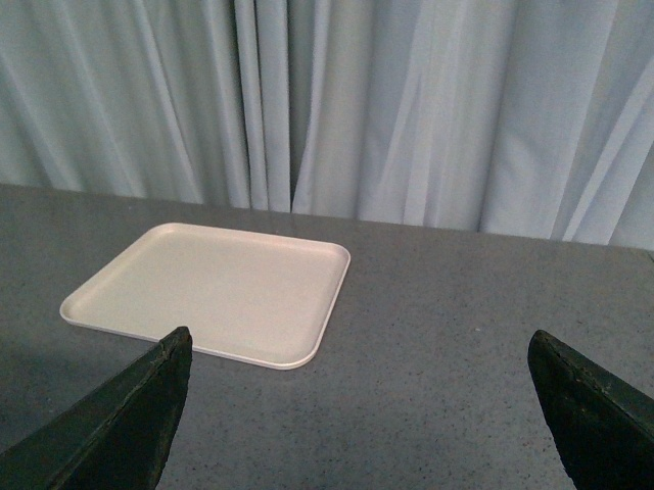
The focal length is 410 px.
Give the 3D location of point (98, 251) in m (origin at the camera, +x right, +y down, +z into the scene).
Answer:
(-0.337, 0.003, 0.595)

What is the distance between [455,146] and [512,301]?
0.757 feet

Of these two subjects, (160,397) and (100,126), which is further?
(100,126)

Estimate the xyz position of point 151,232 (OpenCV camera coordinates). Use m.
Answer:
(-0.271, -0.027, 0.625)

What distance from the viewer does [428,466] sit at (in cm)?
31.7

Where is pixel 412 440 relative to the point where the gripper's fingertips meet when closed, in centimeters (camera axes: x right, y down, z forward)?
(6.3, 13.6, 23.5)

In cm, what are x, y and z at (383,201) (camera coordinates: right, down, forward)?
(8.6, -7.4, 62.1)

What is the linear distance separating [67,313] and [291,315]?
263 mm

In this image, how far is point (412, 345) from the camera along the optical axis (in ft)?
1.396

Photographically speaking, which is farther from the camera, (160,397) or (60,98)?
(60,98)

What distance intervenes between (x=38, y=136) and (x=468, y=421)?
819mm

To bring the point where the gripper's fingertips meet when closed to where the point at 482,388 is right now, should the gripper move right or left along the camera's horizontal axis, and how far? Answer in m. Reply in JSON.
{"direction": "right", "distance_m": 0.137}

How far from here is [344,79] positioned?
21.67 inches

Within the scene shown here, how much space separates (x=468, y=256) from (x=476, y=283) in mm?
65

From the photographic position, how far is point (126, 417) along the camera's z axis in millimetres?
71

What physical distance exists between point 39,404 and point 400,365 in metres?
0.341

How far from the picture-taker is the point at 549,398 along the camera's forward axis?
9.0 cm

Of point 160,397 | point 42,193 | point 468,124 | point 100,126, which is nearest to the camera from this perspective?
point 160,397

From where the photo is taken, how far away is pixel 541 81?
0.477 metres

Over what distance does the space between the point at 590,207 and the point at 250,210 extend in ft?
1.688

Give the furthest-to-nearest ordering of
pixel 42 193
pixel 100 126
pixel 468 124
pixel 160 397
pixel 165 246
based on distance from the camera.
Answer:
pixel 42 193
pixel 100 126
pixel 165 246
pixel 468 124
pixel 160 397

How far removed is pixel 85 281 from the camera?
0.532 metres

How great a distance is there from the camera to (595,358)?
0.406 m

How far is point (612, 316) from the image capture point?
460 mm

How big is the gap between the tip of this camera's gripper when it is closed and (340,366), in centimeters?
31.6

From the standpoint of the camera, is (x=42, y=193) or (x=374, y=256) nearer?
(x=374, y=256)

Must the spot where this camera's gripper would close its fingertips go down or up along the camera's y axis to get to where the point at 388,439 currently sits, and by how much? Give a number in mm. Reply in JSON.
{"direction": "down", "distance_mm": 135}
